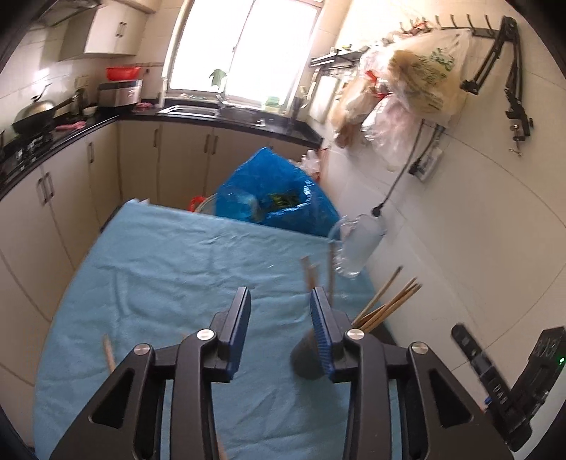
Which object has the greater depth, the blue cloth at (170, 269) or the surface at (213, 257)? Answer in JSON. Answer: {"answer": "surface at (213, 257)"}
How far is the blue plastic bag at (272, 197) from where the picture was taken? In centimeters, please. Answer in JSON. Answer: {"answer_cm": 87}
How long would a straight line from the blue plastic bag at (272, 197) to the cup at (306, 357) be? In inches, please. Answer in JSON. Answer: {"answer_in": 27}
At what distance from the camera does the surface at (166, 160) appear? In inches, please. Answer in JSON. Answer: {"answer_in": 51}
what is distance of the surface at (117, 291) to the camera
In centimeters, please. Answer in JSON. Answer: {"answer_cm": 31}
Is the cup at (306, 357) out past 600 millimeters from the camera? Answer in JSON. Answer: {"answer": false}
